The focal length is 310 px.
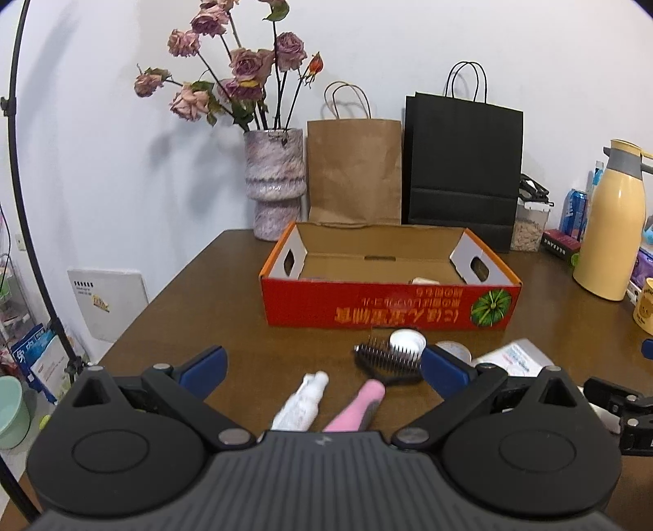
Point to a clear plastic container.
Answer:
(458, 351)

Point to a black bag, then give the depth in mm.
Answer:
(463, 163), 547 mm

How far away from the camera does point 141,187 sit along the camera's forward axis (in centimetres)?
73.4

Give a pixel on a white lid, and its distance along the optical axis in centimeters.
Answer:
(406,341), 32.4 centimeters

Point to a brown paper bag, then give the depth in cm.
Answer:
(353,172), 62.0 cm

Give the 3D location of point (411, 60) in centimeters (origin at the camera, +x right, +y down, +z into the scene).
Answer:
(19.8, -48.3, 55.1)

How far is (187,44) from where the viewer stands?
0.418m

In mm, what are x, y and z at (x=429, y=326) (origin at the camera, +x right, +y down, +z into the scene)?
(130, 67, 359)

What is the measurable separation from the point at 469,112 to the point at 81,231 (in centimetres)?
120.3

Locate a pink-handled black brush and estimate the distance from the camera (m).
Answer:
(367, 392), 0.253 m

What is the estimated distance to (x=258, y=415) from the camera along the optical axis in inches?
9.97

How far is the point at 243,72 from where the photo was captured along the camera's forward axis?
16.46 inches

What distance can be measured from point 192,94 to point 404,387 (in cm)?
55.2

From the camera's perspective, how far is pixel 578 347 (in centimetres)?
30.7

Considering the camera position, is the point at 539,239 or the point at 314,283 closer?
the point at 314,283

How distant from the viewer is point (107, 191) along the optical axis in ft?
2.437

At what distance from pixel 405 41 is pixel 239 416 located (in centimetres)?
76.3

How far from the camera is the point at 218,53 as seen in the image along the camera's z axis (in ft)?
1.857

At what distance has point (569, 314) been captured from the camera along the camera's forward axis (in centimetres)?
37.8

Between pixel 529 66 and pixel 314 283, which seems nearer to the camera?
pixel 314 283

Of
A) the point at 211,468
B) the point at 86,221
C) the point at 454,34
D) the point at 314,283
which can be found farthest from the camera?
the point at 86,221

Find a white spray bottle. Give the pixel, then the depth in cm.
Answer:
[302, 402], 23.6 cm

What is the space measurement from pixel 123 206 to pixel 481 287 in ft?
3.061
